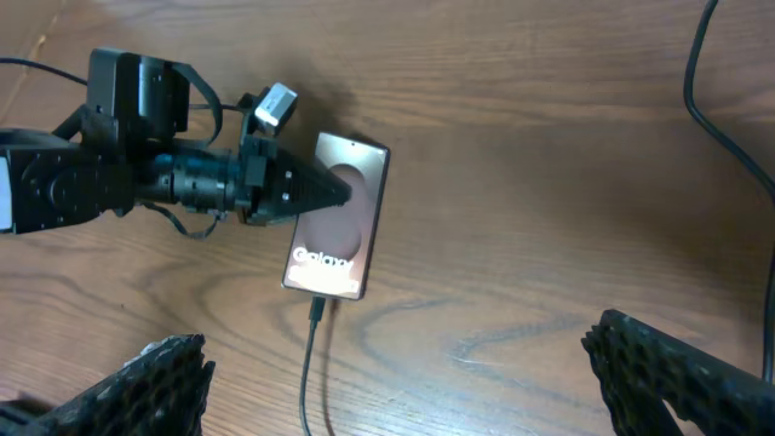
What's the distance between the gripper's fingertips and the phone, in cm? 31 centimetres.
